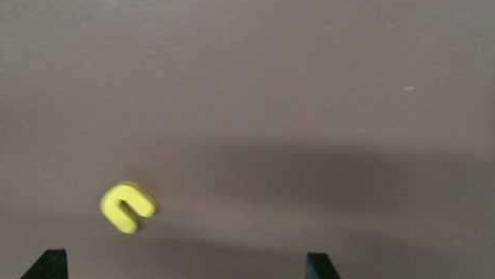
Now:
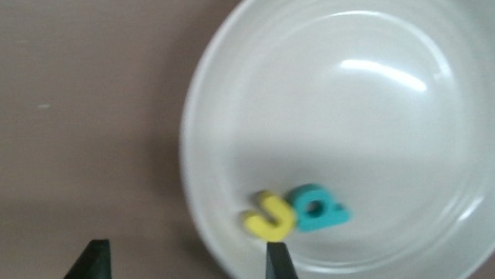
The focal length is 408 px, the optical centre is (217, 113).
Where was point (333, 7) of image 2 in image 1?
out of view
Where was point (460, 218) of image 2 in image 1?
out of view
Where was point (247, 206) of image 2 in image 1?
out of view
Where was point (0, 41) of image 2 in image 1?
[370, 27]
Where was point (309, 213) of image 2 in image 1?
out of view
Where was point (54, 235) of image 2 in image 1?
[418, 214]
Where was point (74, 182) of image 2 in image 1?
[439, 160]
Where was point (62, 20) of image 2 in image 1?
[429, 1]
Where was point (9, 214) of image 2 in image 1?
[377, 194]
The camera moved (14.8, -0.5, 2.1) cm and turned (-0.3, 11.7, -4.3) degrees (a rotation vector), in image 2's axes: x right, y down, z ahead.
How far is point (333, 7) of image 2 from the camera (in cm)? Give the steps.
Same point in image 1: out of view, so can't triangulate
Depth ≈ 21.5 cm
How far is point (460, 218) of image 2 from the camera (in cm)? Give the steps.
Same point in image 1: out of view, so can't triangulate
Depth ≈ 24.0 cm
